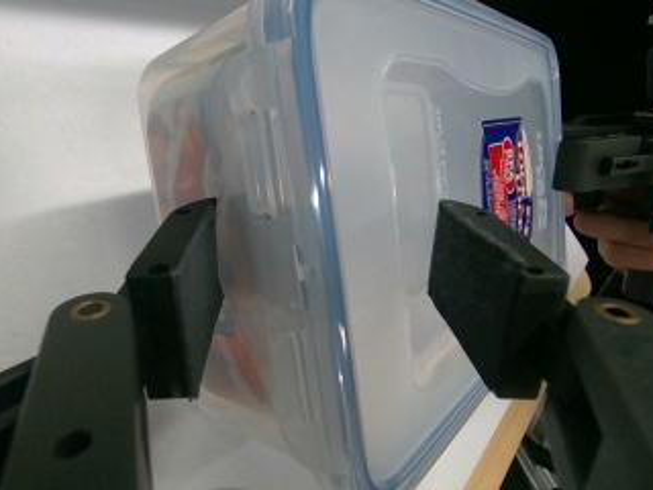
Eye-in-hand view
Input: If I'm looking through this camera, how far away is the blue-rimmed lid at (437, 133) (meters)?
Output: 0.158
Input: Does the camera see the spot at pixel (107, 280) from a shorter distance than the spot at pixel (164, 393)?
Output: no
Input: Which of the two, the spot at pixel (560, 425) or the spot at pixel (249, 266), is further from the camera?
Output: spot at pixel (249, 266)
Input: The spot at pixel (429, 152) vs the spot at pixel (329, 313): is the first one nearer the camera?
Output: no
